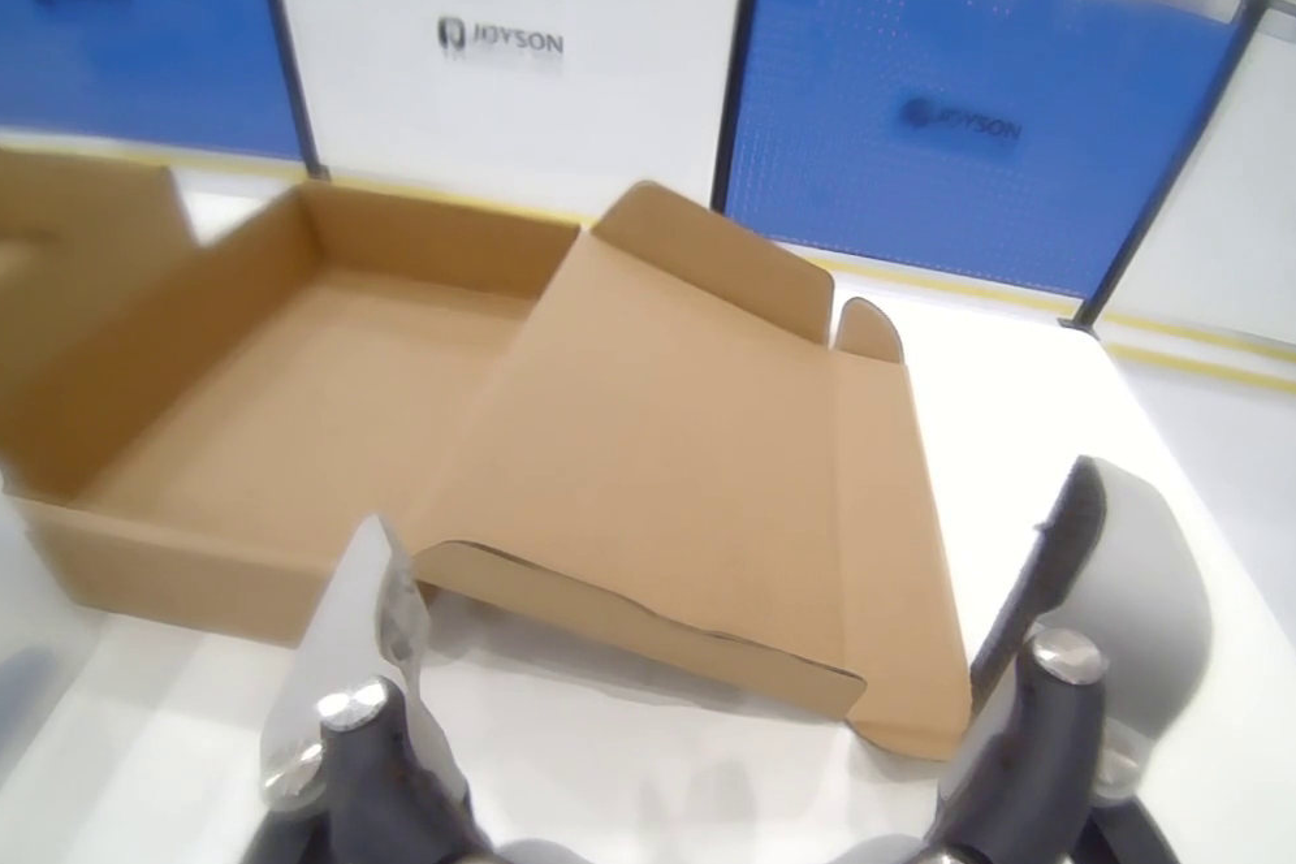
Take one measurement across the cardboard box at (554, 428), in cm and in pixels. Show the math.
Physical size ≈ 48.6 cm
Edge pixels: (75, 344), (931, 495)
Size in pixels = sqrt((931 - 75)^2 + (495 - 344)^2) = 869 px
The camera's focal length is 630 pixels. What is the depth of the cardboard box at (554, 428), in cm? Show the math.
Distance from the camera = focal length * physical size / size in pixels = 630 * 48.6 / 869 = 35.2 cm
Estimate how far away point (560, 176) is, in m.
2.206
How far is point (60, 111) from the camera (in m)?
2.098
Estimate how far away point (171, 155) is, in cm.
222.5
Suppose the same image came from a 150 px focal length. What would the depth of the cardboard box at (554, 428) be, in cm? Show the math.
Distance from the camera = focal length * physical size / size in pixels = 150 * 48.6 / 869 = 8.4 cm
